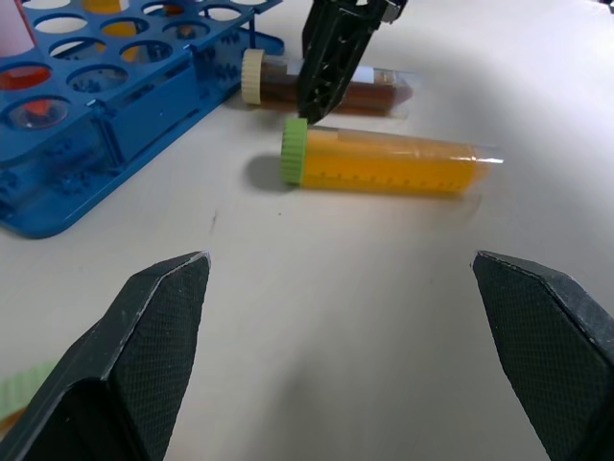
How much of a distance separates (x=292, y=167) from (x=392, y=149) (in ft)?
0.173

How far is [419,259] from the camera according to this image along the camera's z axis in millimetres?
181

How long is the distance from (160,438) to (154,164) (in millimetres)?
180

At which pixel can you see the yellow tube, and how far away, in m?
(385,163), 0.197 m

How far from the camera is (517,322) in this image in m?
0.081

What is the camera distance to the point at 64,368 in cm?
5.7

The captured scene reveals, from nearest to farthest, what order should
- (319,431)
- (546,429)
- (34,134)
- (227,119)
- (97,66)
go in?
(546,429) < (319,431) < (34,134) < (97,66) < (227,119)

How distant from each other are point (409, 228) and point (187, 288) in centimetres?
13.6

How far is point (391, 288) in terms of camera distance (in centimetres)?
16.8

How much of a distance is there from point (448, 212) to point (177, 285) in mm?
163

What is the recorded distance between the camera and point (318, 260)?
177mm

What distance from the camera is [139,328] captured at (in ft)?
0.208

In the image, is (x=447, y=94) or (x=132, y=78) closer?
(x=132, y=78)

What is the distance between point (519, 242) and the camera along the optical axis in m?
0.193

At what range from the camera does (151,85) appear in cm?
20.9

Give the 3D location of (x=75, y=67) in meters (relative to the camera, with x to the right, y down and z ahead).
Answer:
(-0.122, -0.087, 0.197)

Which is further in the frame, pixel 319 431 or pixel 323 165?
pixel 323 165

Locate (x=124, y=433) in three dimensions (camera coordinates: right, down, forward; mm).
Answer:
(-29, 32, 60)
